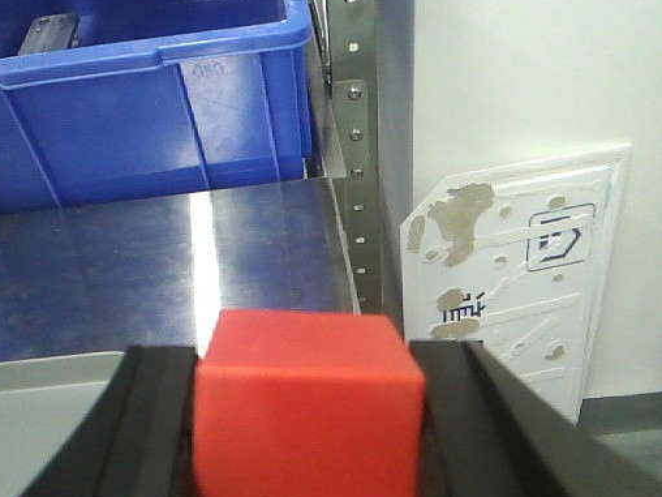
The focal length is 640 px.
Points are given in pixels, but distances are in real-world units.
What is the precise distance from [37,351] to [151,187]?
192mm

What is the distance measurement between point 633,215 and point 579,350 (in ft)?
0.846

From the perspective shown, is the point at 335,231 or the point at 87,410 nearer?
the point at 87,410

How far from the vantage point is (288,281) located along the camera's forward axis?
45.6 centimetres

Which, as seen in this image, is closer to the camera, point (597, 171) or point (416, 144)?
point (416, 144)

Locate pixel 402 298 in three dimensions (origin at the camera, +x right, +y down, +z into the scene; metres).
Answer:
(0.103, 0.072, 0.958)

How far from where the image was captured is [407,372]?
0.094m

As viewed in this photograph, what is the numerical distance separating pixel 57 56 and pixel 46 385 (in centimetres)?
24.2

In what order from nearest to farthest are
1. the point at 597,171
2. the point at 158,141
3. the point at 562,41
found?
the point at 158,141, the point at 562,41, the point at 597,171

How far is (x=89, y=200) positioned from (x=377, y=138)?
12.52 inches

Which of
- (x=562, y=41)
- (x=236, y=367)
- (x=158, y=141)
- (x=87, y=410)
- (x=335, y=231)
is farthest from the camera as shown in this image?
(x=562, y=41)

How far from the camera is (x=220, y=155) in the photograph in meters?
0.552

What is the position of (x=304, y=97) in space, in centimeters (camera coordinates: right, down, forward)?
(-2.3, -12.8, 53.8)

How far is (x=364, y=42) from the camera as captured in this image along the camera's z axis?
2.077 feet

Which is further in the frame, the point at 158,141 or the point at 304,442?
the point at 158,141

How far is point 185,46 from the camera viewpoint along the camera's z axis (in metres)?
0.464

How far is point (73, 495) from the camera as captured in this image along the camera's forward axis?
79 millimetres

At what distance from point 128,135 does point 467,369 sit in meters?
0.476

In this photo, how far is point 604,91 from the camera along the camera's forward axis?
80.7 cm

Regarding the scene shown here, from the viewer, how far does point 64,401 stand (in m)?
0.380

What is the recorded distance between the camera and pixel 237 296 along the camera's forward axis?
1.465 feet

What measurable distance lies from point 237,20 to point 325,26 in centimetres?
20.8

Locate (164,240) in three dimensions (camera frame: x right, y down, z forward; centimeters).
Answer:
(-13.1, -0.6, 50.4)
